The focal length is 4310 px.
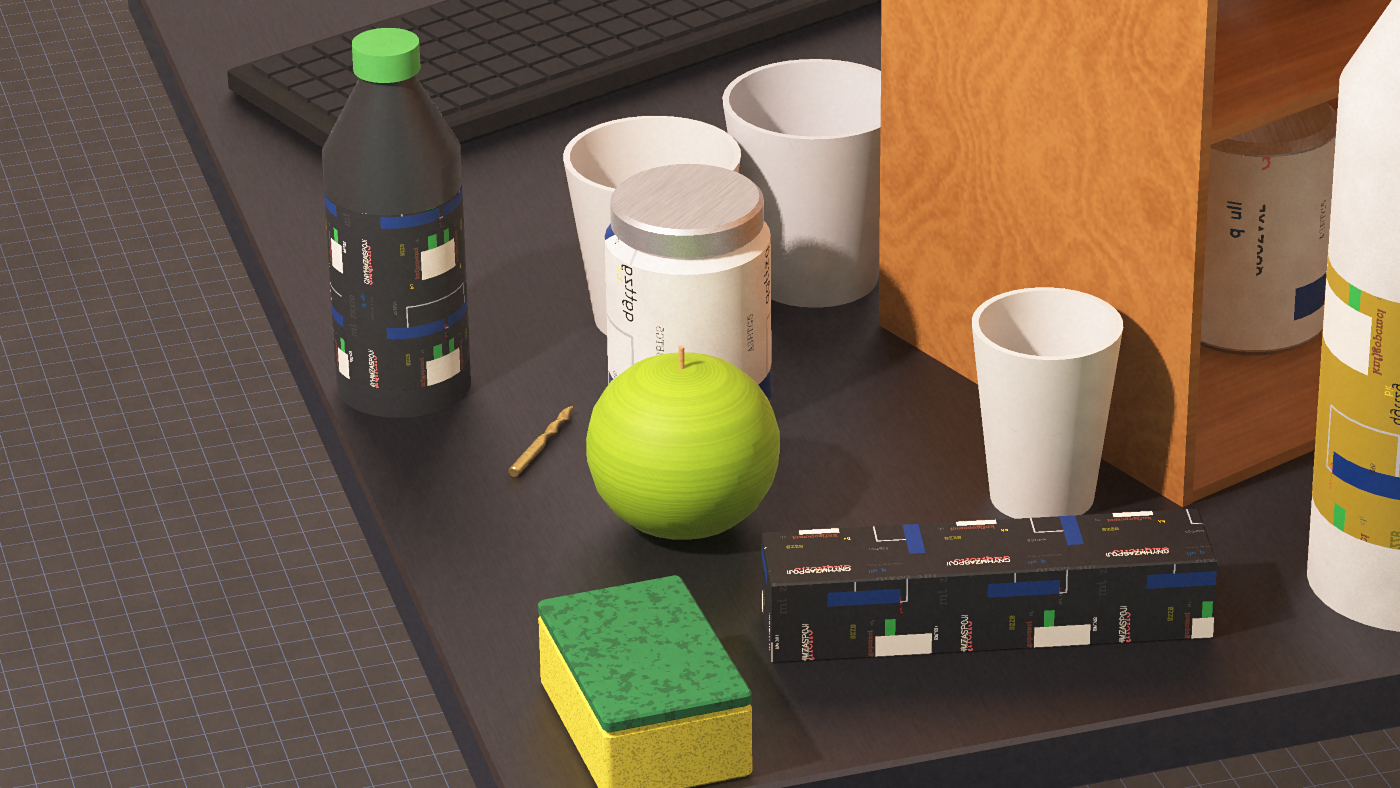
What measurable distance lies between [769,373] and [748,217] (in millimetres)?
87

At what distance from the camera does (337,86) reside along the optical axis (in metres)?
2.246

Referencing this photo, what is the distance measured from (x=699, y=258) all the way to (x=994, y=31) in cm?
16.4

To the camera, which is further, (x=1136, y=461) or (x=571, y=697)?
(x=1136, y=461)

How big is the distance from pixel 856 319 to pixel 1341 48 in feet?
0.954

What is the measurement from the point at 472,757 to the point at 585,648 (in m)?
0.074

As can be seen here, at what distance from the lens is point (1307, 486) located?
1914 mm

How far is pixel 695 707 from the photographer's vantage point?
5.569 ft

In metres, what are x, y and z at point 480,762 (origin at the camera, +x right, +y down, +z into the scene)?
(-0.089, 0.150, 1.751)

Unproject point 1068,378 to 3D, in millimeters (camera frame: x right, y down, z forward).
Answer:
(158, -7, 1845)

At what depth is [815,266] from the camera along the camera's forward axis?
2.050m

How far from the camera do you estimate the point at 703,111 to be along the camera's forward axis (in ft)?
7.394

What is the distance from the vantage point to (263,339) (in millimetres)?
3493

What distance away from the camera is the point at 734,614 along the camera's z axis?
6.000ft

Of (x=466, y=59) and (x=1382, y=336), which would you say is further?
(x=466, y=59)

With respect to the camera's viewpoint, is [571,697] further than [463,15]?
No

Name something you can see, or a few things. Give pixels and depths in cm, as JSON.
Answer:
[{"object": "can", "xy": [1269, 234], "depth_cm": 197.1}, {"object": "bottle", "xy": [395, 238], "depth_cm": 193.2}]

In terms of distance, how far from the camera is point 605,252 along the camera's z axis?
1.939 m
